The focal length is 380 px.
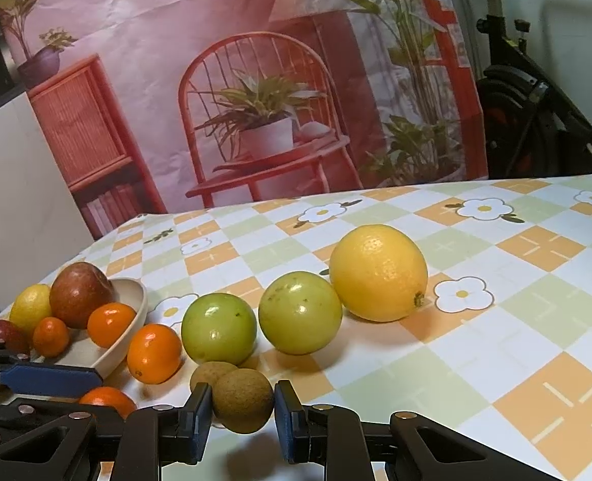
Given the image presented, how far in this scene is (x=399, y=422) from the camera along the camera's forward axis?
3.38 inches

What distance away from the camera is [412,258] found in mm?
201

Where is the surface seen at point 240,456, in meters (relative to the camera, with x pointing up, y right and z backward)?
(-0.101, -0.024, -0.156)

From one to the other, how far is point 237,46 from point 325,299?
86.2 centimetres

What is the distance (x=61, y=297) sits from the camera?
0.291 meters

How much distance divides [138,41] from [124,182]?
1.204 feet

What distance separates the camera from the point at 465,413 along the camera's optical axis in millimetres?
145

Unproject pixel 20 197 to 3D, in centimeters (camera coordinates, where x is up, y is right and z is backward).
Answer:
(19.0, -93.5, -106.3)

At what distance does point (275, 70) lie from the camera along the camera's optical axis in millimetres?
914

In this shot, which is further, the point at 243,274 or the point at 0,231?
the point at 0,231

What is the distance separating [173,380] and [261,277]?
12.7 cm

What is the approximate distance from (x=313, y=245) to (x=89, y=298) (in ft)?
0.690

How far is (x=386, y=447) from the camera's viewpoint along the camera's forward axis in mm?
86

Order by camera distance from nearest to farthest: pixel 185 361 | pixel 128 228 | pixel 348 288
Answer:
pixel 348 288
pixel 185 361
pixel 128 228

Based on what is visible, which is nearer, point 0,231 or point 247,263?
point 247,263

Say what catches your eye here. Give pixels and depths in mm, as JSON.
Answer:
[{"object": "longan", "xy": [243, 399], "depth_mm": 130}]

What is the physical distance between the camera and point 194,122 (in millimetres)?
898

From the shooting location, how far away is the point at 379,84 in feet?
3.297
